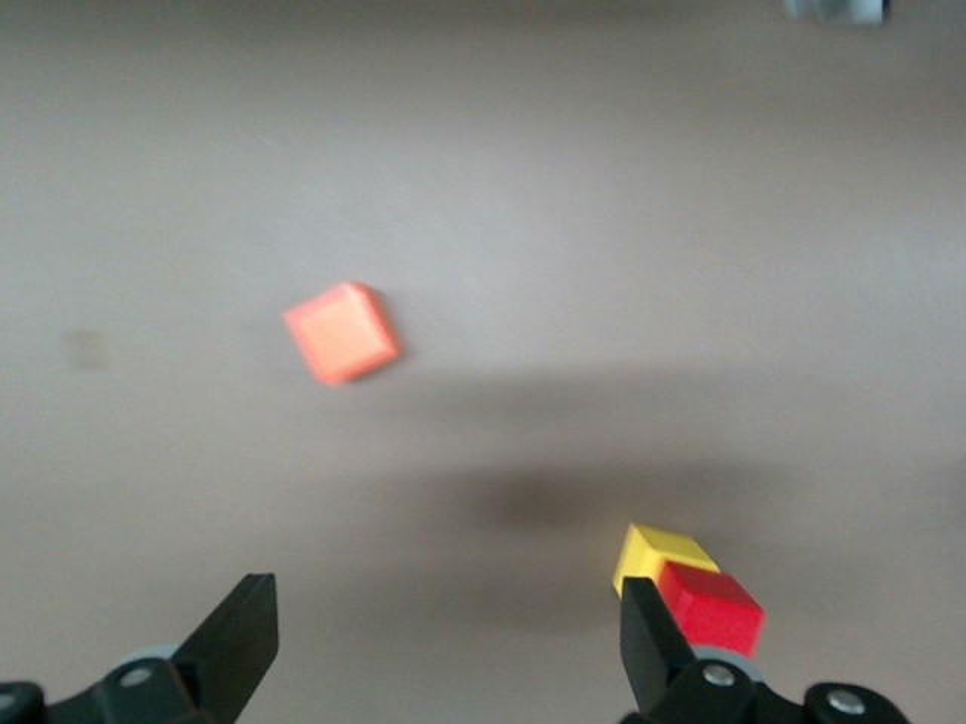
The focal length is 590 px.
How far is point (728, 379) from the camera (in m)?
0.422
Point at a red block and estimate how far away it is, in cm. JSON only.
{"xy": [716, 614], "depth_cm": 34.3}
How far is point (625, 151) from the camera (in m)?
0.401
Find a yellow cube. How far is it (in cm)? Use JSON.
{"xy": [649, 549], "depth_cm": 40.1}
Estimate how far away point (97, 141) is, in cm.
39.4
